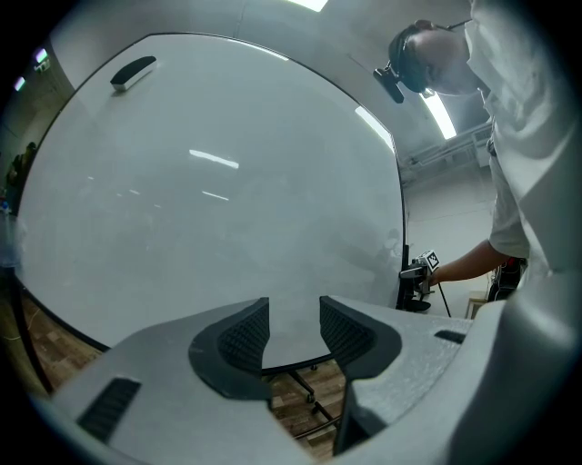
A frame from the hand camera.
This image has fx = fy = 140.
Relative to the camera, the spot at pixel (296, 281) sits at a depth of 11 inches.
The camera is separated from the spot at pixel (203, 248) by 8 inches.
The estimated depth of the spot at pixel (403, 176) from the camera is 107 inches.
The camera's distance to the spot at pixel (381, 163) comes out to 18 inches.
